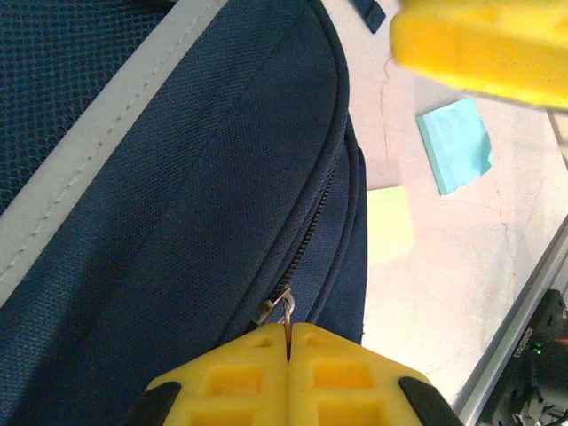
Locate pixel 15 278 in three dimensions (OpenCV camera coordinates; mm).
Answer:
(-62, 15, 79)

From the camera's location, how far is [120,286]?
0.086 metres

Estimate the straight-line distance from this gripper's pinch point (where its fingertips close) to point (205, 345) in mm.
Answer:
22

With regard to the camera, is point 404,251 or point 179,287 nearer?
point 179,287

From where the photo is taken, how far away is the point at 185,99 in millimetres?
95

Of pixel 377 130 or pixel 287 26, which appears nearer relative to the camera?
pixel 287 26

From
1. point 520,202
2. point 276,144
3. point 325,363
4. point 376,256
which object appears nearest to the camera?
point 325,363

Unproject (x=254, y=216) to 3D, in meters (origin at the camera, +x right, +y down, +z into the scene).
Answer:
(-0.008, 0.001, 0.096)

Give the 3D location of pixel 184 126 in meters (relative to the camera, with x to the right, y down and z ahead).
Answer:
(-0.027, -0.023, 0.095)

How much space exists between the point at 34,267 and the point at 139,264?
0.023 meters

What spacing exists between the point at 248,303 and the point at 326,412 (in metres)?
0.037

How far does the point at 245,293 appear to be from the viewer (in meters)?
0.091

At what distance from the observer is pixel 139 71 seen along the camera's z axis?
93 millimetres

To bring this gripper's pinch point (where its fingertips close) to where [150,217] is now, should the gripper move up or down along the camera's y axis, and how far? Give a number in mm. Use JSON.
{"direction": "up", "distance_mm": 33}

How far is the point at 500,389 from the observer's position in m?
0.346

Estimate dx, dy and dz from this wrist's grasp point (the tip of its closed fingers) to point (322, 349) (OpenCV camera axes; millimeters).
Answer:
(7, -5, -18)

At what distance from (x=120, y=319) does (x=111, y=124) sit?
4.9 centimetres

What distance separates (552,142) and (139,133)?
1.808 ft

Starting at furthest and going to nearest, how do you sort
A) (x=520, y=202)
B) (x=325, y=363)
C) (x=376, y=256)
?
(x=520, y=202), (x=376, y=256), (x=325, y=363)

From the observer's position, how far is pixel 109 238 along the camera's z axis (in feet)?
0.279

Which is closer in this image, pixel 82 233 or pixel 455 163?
pixel 82 233

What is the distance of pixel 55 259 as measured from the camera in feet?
0.264

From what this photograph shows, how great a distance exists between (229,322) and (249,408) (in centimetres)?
3.1

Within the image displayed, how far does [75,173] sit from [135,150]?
0.051 feet

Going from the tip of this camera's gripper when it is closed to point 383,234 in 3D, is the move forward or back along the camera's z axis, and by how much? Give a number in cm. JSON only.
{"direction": "forward", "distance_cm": 18.5}

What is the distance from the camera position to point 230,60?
0.333 feet

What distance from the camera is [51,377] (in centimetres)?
7.9
